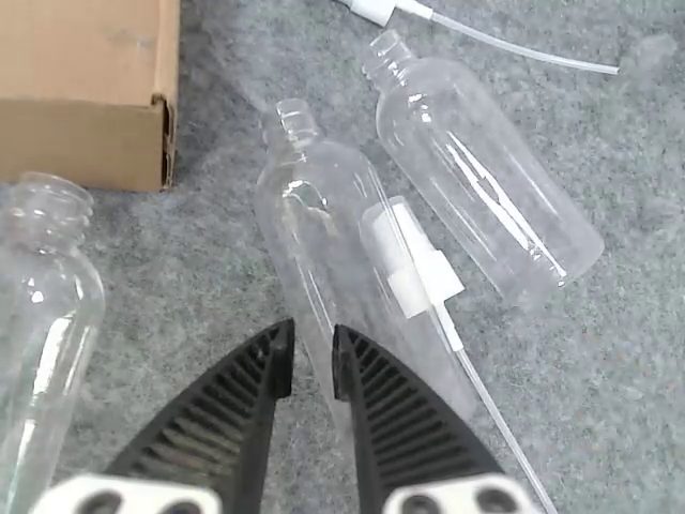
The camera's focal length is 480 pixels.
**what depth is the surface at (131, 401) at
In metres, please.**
0.142 metres

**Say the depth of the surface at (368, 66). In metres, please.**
0.203 metres

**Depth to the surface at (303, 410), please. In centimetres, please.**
15.6 centimetres

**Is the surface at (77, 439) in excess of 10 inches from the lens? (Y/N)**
N

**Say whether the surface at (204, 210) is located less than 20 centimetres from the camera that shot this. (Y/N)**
Y

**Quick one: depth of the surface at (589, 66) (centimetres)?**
24.5 centimetres

